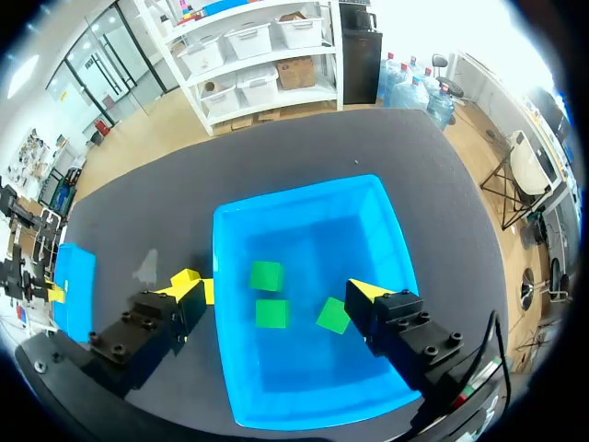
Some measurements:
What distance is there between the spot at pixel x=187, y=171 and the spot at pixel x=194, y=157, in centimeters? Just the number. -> 3.3
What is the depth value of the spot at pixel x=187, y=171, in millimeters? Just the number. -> 330
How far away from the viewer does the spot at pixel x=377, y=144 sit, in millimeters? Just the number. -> 276
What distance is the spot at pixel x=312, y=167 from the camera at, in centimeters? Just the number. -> 27.9
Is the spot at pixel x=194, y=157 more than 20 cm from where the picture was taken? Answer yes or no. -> Yes
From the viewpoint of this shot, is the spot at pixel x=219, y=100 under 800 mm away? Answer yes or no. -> No
